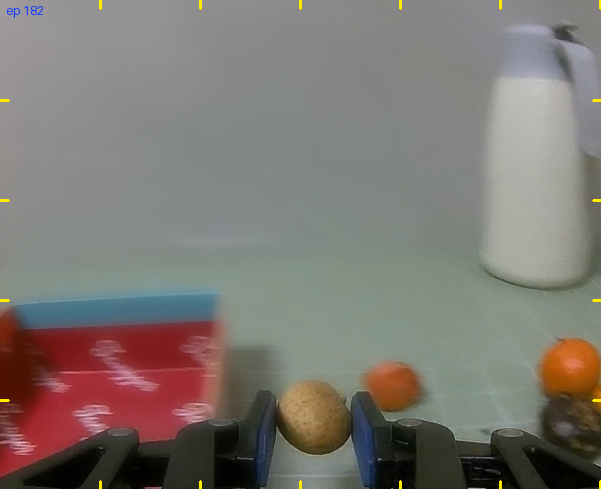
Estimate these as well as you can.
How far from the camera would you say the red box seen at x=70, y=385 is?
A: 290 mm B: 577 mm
A
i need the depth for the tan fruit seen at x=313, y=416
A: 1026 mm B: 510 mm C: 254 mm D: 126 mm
D
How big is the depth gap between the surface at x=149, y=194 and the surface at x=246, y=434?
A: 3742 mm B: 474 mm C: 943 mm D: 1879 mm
B
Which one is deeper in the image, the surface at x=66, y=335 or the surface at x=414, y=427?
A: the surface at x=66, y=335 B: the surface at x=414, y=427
A
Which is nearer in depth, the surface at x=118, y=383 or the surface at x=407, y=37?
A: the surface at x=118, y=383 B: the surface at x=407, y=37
A
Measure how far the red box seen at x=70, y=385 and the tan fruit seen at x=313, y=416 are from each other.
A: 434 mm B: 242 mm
B
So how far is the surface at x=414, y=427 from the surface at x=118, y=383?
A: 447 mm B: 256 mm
B
